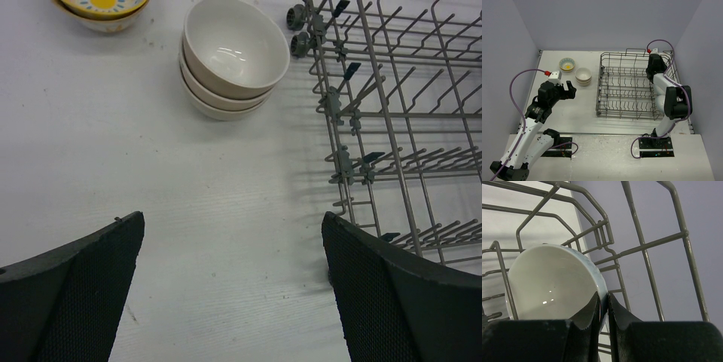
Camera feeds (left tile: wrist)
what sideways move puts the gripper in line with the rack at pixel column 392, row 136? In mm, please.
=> right: 138
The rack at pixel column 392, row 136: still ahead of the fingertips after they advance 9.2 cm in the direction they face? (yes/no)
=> yes
